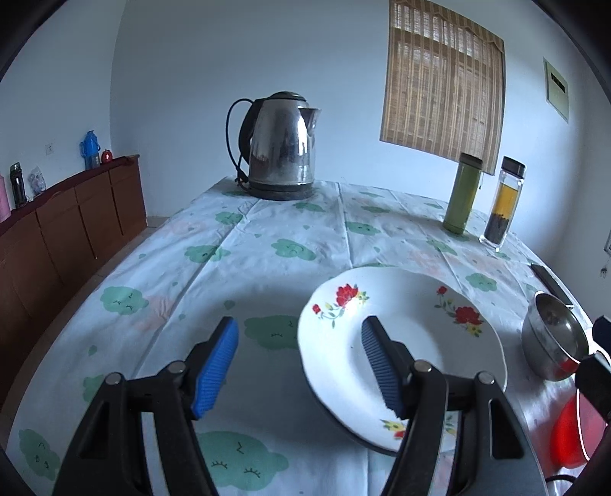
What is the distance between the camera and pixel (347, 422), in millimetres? 97 millimetres
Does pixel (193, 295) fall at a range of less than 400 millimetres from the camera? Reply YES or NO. YES
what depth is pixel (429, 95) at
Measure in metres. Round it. 1.27 metres
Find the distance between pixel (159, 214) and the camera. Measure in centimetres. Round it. 202 centimetres
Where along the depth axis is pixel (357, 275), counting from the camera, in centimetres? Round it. 21 centimetres
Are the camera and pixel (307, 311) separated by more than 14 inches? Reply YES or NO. NO
